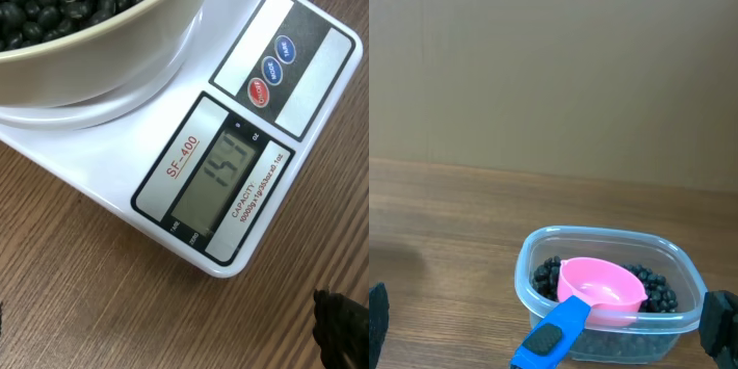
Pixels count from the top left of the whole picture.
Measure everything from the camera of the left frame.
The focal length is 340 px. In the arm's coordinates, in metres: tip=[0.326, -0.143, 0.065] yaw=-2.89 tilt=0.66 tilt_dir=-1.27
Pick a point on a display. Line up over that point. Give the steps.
Display: at (221, 178)
Spot straight below the gripper: (169, 285)
Error right in the image ≈ 0.026 m
Error up in the image ≈ 0.051 m
Image right, in the arm's axes = (cos(yaw), sin(yaw)) = (cos(-2.89), sin(-2.89)) = (-0.969, -0.249)
Image up, in the arm's axes = (-sin(yaw), cos(yaw)) = (0.249, -0.969)
Move = error right × image right + error up × image up = 0.026 × (-0.969, -0.249) + 0.051 × (0.249, -0.969) = (-0.012, -0.056) m
Goal = tip + move = (0.326, -0.143) + (-0.012, -0.056) = (0.314, -0.199) m
Length of the move = √((-0.012)² + (-0.056)²) = 0.057 m
Lined up before moving (within 0.02 m)? 0.057 ≥ 0.02, so no
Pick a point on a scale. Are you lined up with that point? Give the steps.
Scale: at (91, 145)
Spot straight below the gripper: (169, 285)
Error right in the image ≈ -0.037 m
Error up in the image ≈ 0.066 m
Image right, in the arm's axes = (cos(yaw), sin(yaw)) = (cos(-2.89), sin(-2.89)) = (-0.969, -0.249)
Image up, in the arm's axes = (-sin(yaw), cos(yaw)) = (0.249, -0.969)
Move = error right × image right + error up × image up = -0.037 × (-0.969, -0.249) + 0.066 × (0.249, -0.969) = (0.052, -0.055) m
Goal = tip + move = (0.326, -0.143) + (0.052, -0.055) = (0.378, -0.198) m
Length of the move = √(0.052² + (-0.055)²) = 0.076 m
Lined up (within 0.02 m)? 0.076 ≥ 0.02, so no
